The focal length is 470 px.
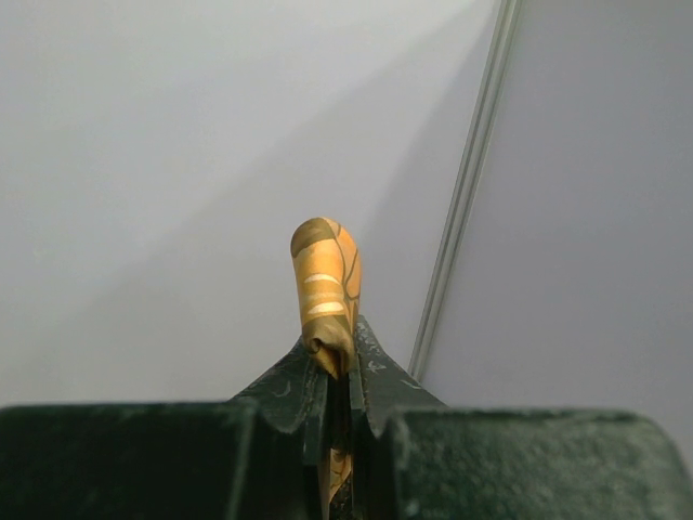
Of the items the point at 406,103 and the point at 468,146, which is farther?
the point at 468,146

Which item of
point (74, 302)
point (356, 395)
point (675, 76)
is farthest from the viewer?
point (675, 76)

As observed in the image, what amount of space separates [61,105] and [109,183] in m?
0.10

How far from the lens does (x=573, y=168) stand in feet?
2.52

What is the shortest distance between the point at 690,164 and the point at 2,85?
83.5 cm

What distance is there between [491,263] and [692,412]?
0.39m

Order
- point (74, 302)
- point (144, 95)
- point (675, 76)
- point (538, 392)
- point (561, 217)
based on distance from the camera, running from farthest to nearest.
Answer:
point (538, 392) → point (561, 217) → point (675, 76) → point (74, 302) → point (144, 95)

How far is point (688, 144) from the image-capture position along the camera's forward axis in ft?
2.10

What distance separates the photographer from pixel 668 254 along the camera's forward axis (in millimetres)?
670

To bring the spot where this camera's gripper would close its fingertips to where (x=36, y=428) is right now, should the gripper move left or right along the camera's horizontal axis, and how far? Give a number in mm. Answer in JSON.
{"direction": "left", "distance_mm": 20}

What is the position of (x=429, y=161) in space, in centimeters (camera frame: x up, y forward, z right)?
(18.0, 86.0, 15.3)

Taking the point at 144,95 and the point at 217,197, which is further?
the point at 217,197

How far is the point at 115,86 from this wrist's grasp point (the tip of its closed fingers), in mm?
491

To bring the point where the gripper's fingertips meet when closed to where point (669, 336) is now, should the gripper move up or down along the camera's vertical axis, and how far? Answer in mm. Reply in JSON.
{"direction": "down", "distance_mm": 93}

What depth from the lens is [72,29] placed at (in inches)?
18.51

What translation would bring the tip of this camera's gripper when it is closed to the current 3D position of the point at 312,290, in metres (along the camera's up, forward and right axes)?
(0.014, -0.046, -0.006)

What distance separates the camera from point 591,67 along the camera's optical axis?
0.73 metres

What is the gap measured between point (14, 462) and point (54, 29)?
56.2 cm

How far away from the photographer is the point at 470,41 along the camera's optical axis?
2.622ft

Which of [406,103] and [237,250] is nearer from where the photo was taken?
[237,250]

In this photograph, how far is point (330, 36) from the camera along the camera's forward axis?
0.64 metres

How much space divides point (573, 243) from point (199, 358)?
640mm

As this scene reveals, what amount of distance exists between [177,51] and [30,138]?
0.600ft

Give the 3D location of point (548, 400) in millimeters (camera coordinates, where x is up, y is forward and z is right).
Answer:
(-258, 847, 371)

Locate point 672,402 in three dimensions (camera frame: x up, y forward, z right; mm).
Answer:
(-213, 686, 489)

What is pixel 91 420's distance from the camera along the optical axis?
0.109ft

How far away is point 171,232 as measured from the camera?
0.62 m
